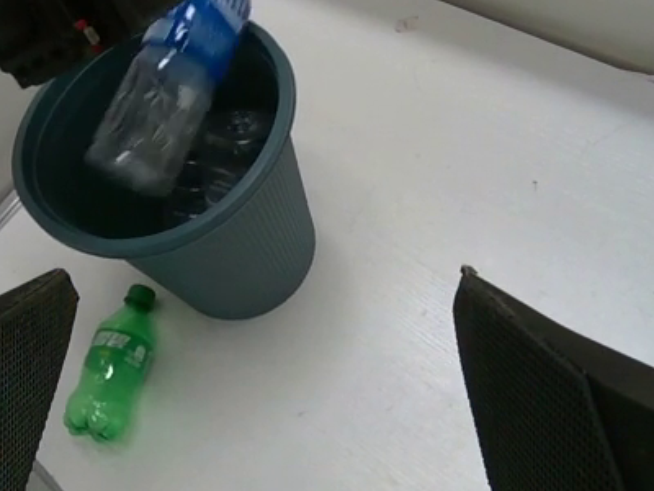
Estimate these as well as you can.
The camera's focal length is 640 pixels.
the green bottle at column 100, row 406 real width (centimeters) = 5.9
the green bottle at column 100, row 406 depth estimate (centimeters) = 60.8
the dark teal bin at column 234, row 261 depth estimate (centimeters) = 52.3
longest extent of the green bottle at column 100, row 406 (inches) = 6.2
